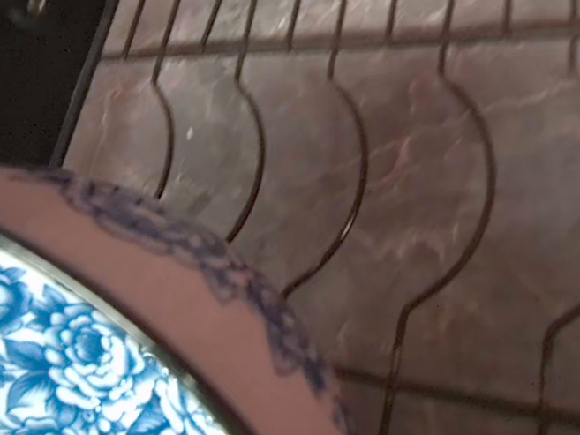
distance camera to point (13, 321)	13.5 centimeters
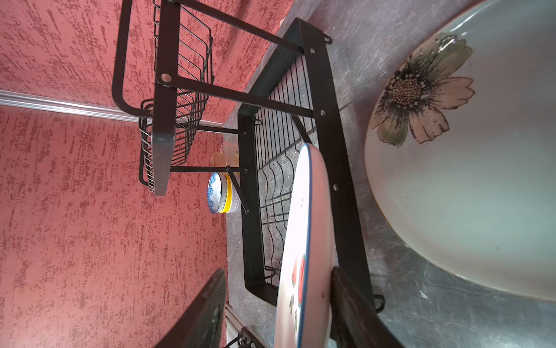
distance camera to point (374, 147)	22.4 centimeters
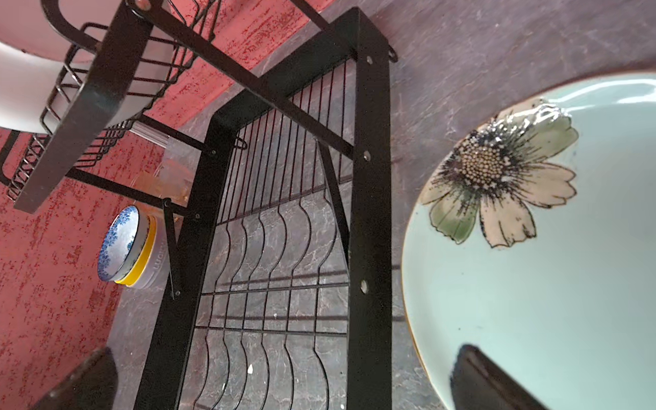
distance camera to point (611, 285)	20.2 centimeters
